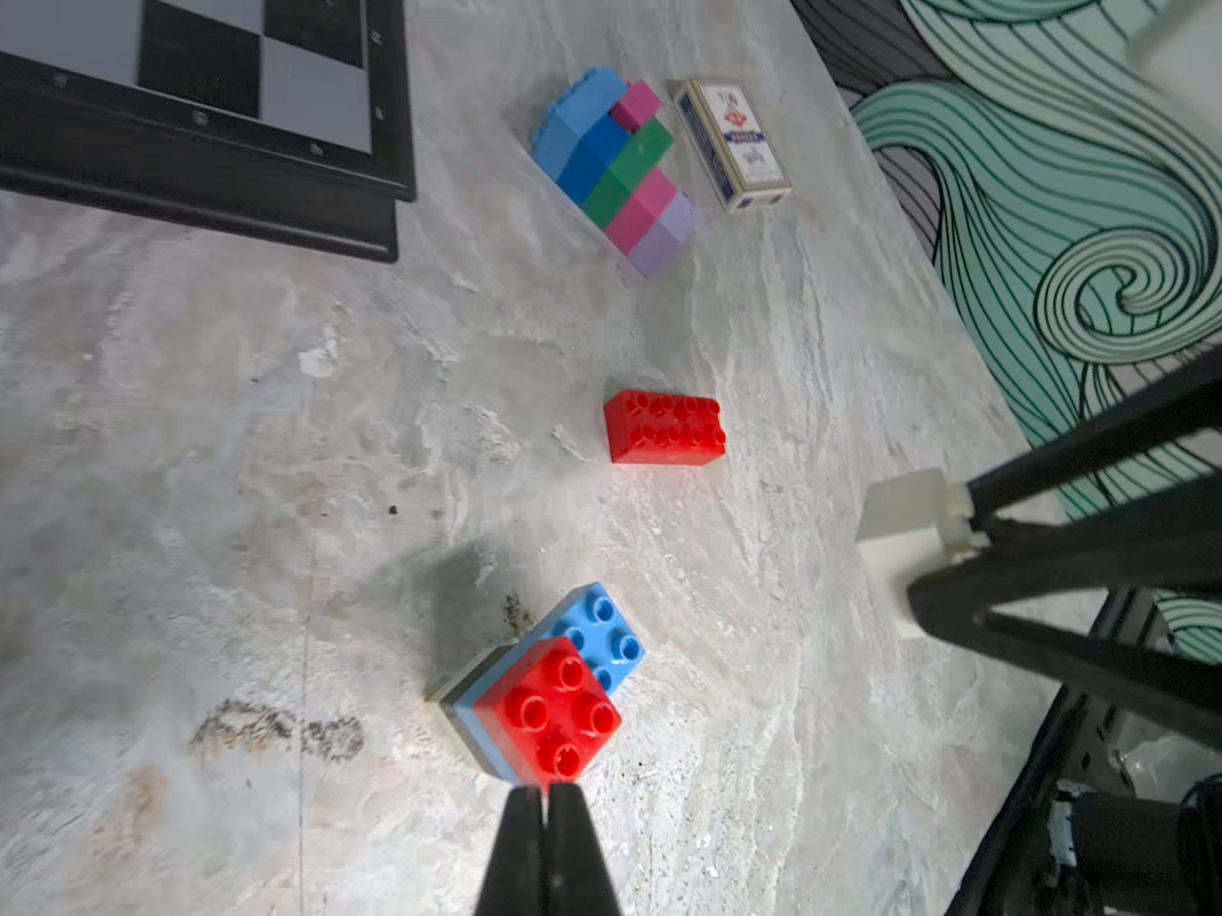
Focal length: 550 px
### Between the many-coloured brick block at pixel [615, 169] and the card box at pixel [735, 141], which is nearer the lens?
the many-coloured brick block

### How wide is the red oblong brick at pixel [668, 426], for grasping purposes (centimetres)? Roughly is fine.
4 cm, roughly.

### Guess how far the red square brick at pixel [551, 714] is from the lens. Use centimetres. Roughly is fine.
Looks like 17 cm.

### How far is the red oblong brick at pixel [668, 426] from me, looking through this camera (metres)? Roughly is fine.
It's 0.28 m away.

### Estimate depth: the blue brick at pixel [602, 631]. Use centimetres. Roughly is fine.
The camera is 20 cm from the blue brick at pixel [602, 631].

